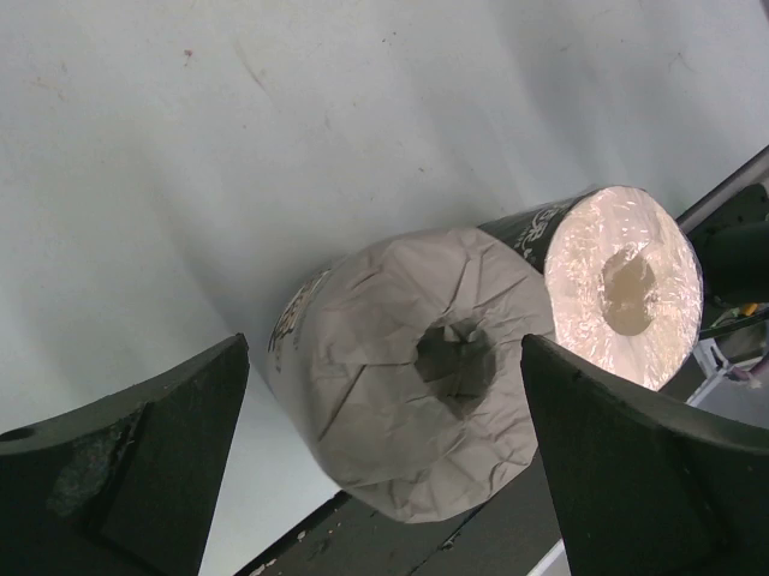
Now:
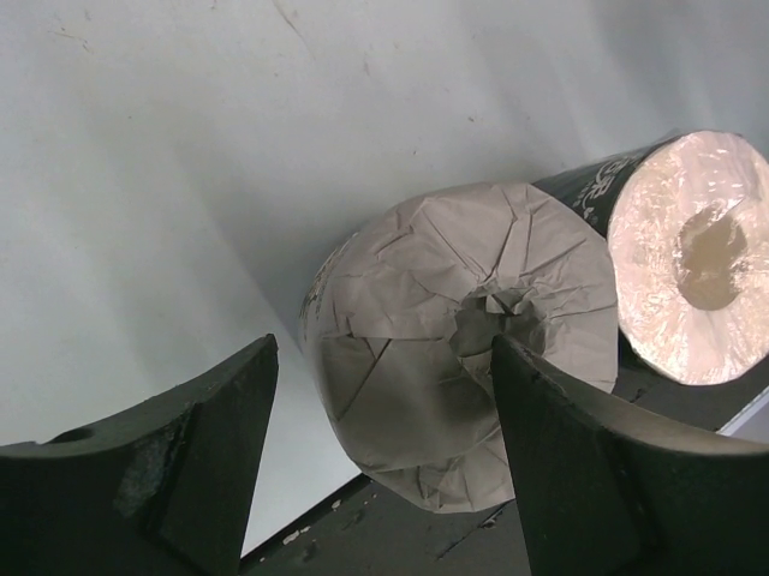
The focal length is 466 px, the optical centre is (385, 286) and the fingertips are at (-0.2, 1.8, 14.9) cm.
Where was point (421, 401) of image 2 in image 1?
[392, 420]
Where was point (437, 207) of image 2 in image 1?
[404, 248]
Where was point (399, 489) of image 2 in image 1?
[374, 501]
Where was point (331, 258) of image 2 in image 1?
[300, 295]
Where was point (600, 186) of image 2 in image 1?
[536, 231]
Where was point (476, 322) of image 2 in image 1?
[435, 350]
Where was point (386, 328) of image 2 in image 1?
[361, 355]
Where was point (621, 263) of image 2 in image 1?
[556, 296]
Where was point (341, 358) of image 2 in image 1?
[321, 383]
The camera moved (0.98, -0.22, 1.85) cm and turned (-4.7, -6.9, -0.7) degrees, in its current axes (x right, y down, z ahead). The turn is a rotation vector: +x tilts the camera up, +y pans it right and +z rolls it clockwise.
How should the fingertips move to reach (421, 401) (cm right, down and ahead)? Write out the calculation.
Match in image 1: (392, 420)
Lens distortion: small
Corrected for the turn = (392, 420) rotated by (4.7, 6.9, 0.7) degrees = (446, 381)
Parallax in x = 446 - 421 = 25 px
Pixels from centre = 446 - 385 = 61 px
Depth = (focal length · move right - pixels from centre · move ahead) / parallax = (466 · 0.98 - 61 · 1.85) / 25 = (456.68 - 112.85) / 25 = 343.83 / 25 = 13.8 cm
Right of the camera = (x - centre x) · depth / focal length = (421 - 385) · 13.8 / 466 = 1.1 cm
Down from the camera = (y - centre y) · depth / focal length = (401 - 286) · 13.8 / 466 = 3.4 cm
Offset = (right, down, depth) - fingertips = (1.1, 3.4, 13.8) - (-0.2, 1.8, 14.9) = (1.3, 1.6, -1.1) cm
Would the fingertips close on that exact spot? yes
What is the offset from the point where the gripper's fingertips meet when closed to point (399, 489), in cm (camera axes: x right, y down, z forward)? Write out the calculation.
Match in image 1: (374, 501)
Lens distortion: small
Corrected for the turn = (374, 501) rotated by (4.7, 6.9, 0.7) degrees = (427, 457)
Parallax in y = 457 - 489 = -32 px
Pixels from centre = 457 - 286 = 171 px
Depth = (focal length · move down - pixels from centre · move ahead) / parallax = (466 · (-0.22) - 171 · 1.85) / (-32) = (-102.52 - 316.35) / (-32) = -418.87 / (-32) = 13.1 cm
Right of the camera = (x - centre x) · depth / focal length = (399 - 385) · 13.1 / 466 = 0.4 cm
Down from the camera = (y - centre y) · depth / focal length = (489 - 286) · 13.1 / 466 = 5.7 cm
Offset = (right, down, depth) - fingertips = (0.4, 5.7, 13.1) - (-0.2, 1.8, 14.9) = (0.6, 3.9, -1.8) cm
Would the fingertips close on that exact spot? maybe
